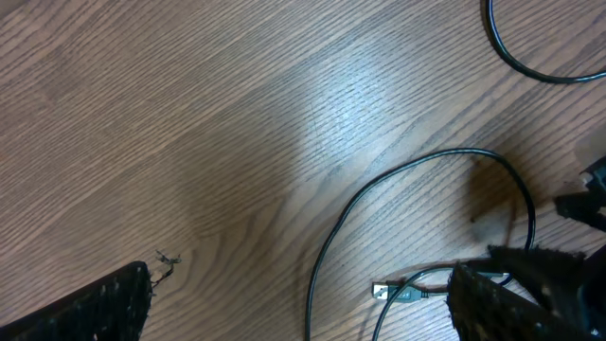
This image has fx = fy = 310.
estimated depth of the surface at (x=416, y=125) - 26 centimetres
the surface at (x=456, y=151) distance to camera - 26 centimetres
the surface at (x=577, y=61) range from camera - 25 centimetres
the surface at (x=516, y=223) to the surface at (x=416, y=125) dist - 12 centimetres
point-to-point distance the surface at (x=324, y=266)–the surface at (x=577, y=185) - 23 centimetres
